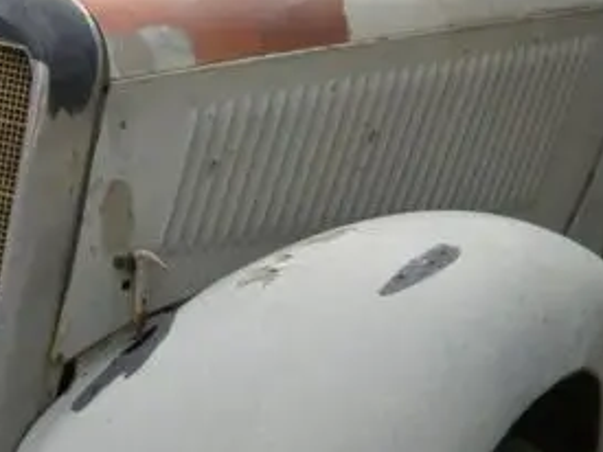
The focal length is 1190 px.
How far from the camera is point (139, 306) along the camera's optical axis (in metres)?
2.06

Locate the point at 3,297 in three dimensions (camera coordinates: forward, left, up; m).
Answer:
(1.88, 0.47, -0.11)

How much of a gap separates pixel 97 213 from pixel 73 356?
0.81 feet

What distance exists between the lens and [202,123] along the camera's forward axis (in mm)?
2083

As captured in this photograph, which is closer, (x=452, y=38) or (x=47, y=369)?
(x=47, y=369)

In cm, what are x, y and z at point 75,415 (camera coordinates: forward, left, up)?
(186, 35, -30)

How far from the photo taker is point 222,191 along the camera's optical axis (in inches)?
85.4

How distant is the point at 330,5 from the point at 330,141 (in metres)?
0.26

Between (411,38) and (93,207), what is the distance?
0.81m

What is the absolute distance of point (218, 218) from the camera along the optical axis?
218cm

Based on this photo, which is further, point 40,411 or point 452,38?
point 452,38

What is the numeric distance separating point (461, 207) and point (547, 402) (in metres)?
0.63

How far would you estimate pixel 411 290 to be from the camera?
190 cm

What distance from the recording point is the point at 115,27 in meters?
1.93

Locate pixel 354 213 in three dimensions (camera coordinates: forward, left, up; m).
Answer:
(2.43, -0.11, 0.02)

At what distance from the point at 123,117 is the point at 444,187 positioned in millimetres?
924

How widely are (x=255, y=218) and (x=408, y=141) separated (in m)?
0.43

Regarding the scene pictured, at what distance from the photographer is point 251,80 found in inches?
84.1

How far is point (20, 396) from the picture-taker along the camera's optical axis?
1.95 meters

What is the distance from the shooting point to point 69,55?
1.84 m
